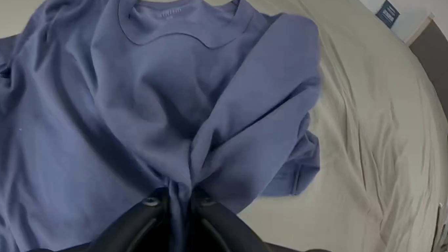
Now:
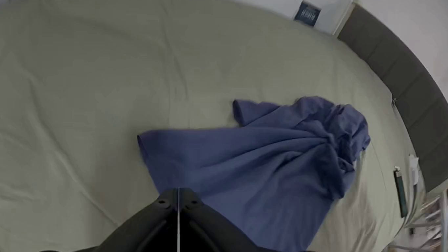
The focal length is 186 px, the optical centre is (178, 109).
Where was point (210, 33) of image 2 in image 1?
[332, 13]
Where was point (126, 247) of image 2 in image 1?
on the gripper
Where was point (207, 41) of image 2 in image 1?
[335, 23]
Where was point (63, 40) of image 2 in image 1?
out of view
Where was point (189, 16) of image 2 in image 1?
out of view
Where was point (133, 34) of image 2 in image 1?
out of view
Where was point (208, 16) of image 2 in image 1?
out of view
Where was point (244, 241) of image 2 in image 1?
on the gripper
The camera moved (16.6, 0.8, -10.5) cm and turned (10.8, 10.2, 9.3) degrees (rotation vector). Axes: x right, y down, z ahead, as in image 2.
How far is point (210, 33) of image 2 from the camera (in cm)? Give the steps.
Match in image 1: (332, 13)
Lens distortion: too large to triangulate
Estimated depth ≈ 48.7 cm
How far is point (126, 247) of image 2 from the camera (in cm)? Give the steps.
Match in image 1: it moves with the camera, so can't triangulate
Estimated depth ≈ 5.4 cm
